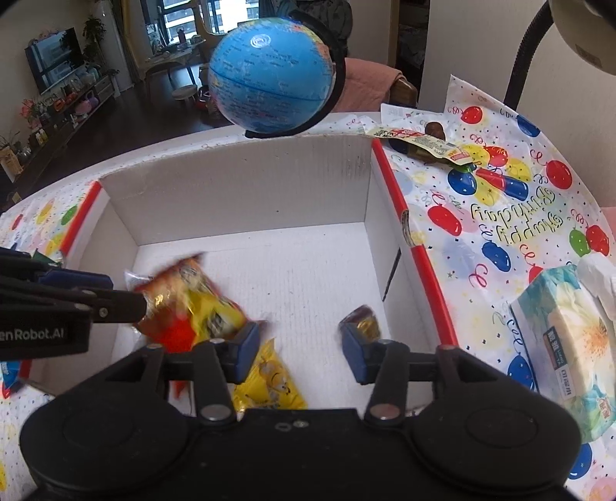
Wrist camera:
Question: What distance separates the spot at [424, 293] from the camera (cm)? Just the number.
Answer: 15

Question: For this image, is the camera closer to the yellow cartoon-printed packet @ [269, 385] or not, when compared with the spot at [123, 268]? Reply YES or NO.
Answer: YES

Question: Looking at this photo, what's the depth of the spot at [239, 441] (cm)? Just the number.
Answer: 5

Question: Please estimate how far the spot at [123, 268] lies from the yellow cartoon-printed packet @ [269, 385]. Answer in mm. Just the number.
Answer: 212

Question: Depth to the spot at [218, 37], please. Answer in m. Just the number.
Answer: 3.11

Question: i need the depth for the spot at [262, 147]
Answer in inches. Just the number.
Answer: 9

